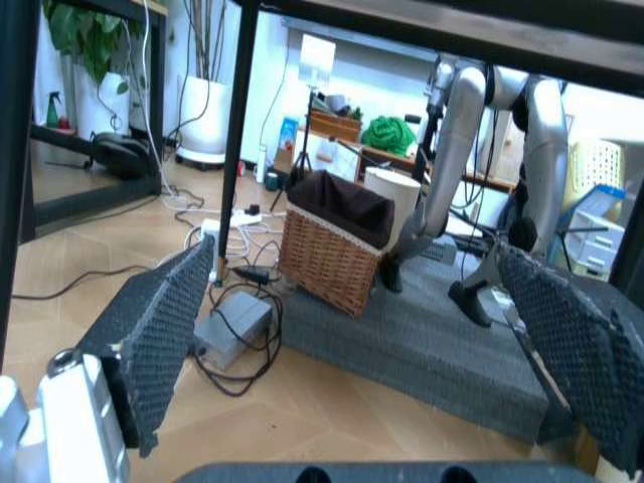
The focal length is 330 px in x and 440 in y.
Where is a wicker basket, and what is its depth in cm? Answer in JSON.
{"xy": [323, 257], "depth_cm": 98.4}
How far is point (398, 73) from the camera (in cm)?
240.6
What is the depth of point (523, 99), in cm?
100.8
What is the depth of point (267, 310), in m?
1.047
